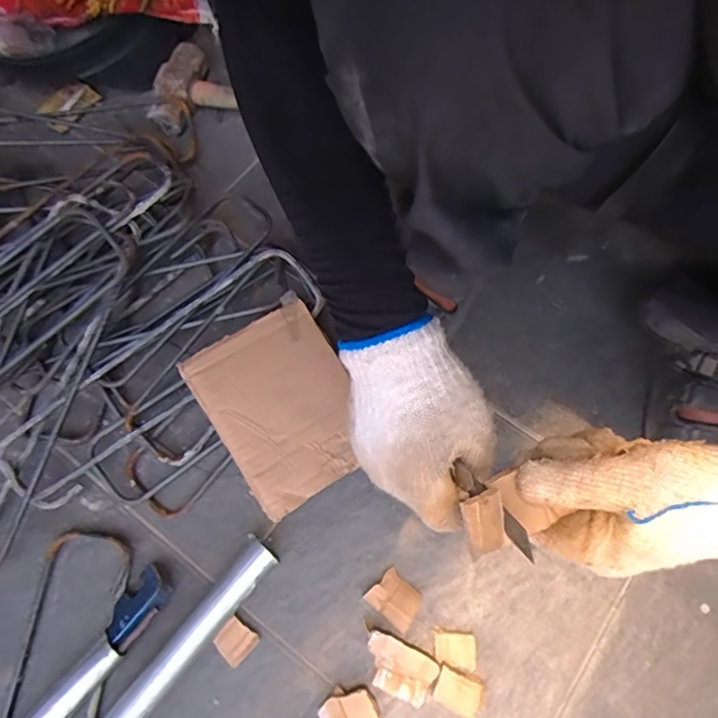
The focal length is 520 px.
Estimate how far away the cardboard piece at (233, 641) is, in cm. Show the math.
Endpoints: (248, 626), (222, 657)
Actual span ≈ 3.7 cm
Span in pixels = √((248 − 222)² + (657 − 626)²) = 40 px
Distance from the camera = focal length × actual span ÷ span in pixels = 520 × 3.7 ÷ 40 = 48.1 cm
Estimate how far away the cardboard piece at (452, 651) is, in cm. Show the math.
Endpoints: (457, 630), (457, 669)
Actual span ≈ 3.5 cm
Span in pixels = 669 − 630 = 39 px
Distance from the camera = focal length × actual span ÷ span in pixels = 520 × 3.5 ÷ 39 = 46.7 cm
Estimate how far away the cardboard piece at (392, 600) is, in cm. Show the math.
Endpoints: (371, 587), (411, 625)
Actual span ≈ 5.1 cm
Span in pixels = √((411 − 371)² + (625 − 587)²) = 55 px
Distance from the camera = focal length × actual span ÷ span in pixels = 520 × 5.1 ÷ 55 = 48.2 cm
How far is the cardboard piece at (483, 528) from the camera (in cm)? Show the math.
Endpoints: (479, 493), (491, 552)
Actual span ≈ 3.4 cm
Span in pixels = √((491 − 479)² + (552 − 493)²) = 60 px
Distance from the camera = focal length × actual span ÷ span in pixels = 520 × 3.4 ÷ 60 = 29.5 cm
